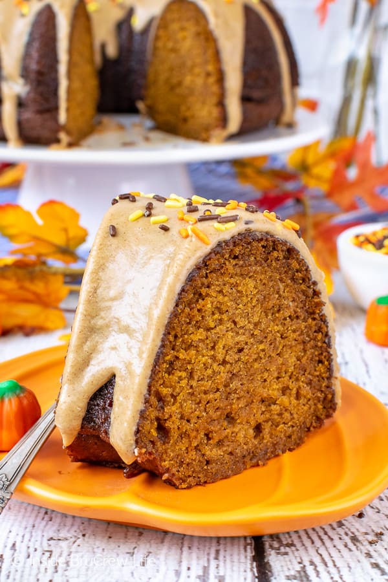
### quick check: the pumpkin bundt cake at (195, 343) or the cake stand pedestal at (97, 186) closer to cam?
The pumpkin bundt cake.

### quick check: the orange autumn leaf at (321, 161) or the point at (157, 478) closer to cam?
The point at (157, 478).

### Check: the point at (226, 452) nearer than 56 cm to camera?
Yes.

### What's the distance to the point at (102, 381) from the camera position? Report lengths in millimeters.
378 mm.

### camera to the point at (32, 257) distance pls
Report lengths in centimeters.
52.1 cm.

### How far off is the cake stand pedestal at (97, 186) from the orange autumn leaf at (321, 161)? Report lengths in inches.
6.6 in.

